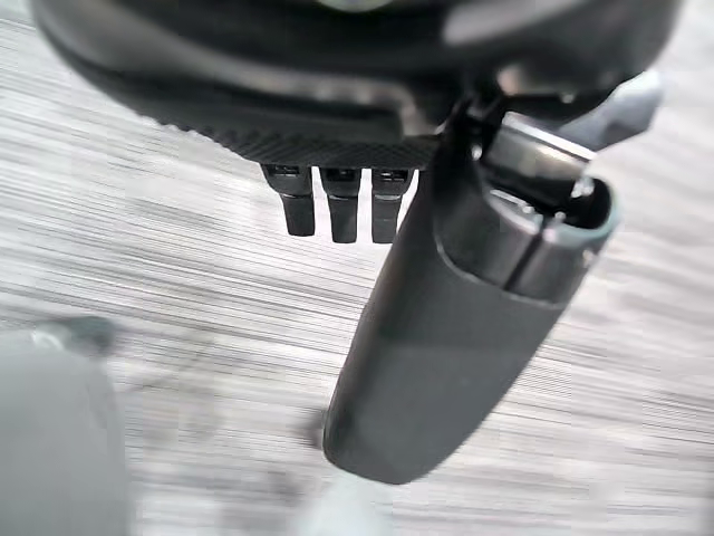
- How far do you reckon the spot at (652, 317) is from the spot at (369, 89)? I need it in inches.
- 37.7 in.
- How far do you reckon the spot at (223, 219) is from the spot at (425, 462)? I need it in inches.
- 22.4 in.
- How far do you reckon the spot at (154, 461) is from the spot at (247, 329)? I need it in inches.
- 9.2 in.
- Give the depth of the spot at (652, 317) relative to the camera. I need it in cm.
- 76.4 cm.
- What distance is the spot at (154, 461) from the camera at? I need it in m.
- 0.515 m.
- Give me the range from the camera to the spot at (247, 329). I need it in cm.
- 56.5 cm.
